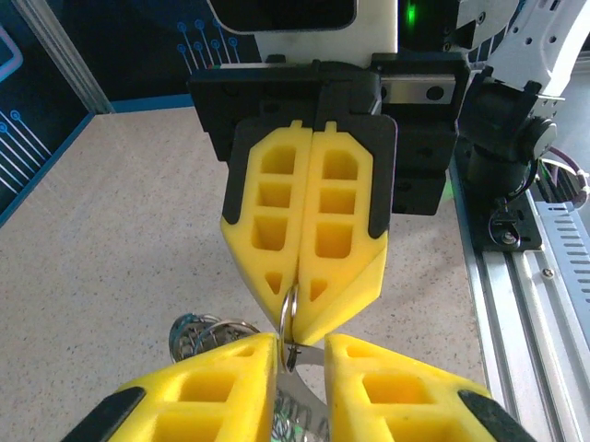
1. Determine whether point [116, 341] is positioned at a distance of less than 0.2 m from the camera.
No.
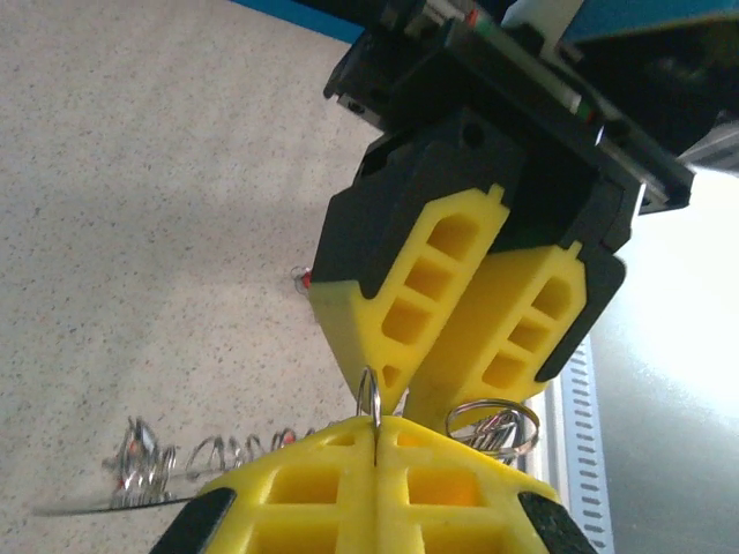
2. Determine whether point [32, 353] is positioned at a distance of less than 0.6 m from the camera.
Yes.
